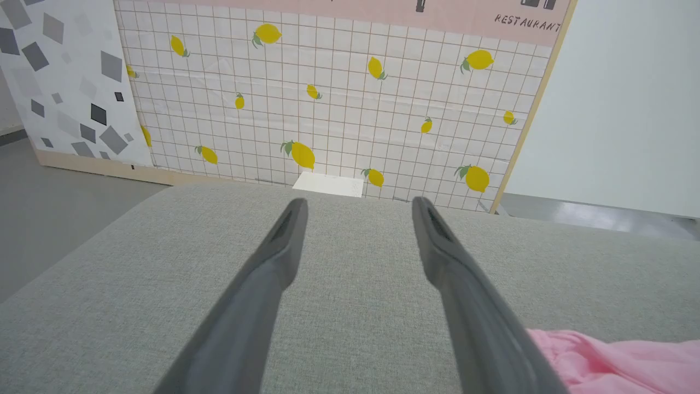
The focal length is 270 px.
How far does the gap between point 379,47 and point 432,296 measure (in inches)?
27.03

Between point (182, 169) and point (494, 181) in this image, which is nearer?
point (494, 181)

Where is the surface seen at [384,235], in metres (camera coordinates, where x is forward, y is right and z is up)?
(0.331, 0.045, -0.059)

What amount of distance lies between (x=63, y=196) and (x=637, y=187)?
2201 mm

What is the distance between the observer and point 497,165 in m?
0.86

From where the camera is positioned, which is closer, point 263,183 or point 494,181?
point 494,181

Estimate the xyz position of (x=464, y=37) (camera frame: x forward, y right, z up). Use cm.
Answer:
(70.4, 30.8, 39.7)

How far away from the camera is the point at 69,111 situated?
91.8 centimetres

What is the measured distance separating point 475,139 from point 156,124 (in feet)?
3.48

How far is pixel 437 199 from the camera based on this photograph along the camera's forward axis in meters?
0.94

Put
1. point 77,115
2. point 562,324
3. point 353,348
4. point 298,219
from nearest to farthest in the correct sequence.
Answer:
point 298,219 < point 353,348 < point 562,324 < point 77,115

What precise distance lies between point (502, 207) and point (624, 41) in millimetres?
661

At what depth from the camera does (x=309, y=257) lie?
0.935 feet

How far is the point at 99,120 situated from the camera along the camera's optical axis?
3.032 ft

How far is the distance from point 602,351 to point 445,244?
0.21m

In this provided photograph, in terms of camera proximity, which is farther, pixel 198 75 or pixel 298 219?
pixel 198 75

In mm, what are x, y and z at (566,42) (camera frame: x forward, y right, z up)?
(825, 697, 460)

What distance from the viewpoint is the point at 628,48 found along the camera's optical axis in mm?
810

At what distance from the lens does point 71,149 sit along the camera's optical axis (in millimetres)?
999

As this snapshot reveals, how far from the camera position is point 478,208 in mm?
938

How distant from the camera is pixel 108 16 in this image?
748 mm

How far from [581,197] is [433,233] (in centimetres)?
133.9

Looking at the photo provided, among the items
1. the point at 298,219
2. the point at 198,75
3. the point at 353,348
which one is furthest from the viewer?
the point at 198,75
